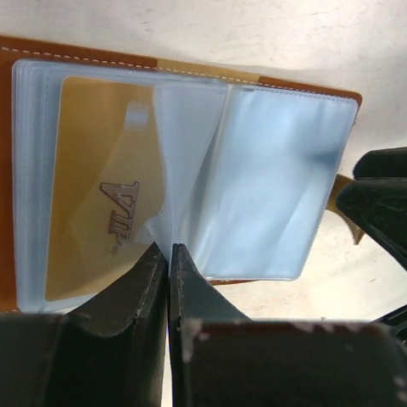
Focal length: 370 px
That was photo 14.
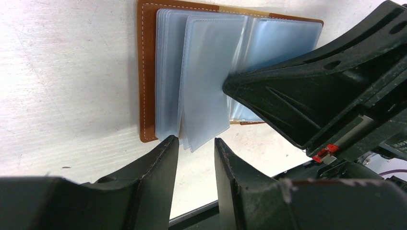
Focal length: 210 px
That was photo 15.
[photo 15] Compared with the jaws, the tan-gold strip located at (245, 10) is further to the right in the image.
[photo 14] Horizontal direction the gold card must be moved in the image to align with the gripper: right.
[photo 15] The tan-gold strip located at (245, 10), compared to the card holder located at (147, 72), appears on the right side in the image.
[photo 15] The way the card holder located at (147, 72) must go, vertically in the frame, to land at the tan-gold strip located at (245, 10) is up.
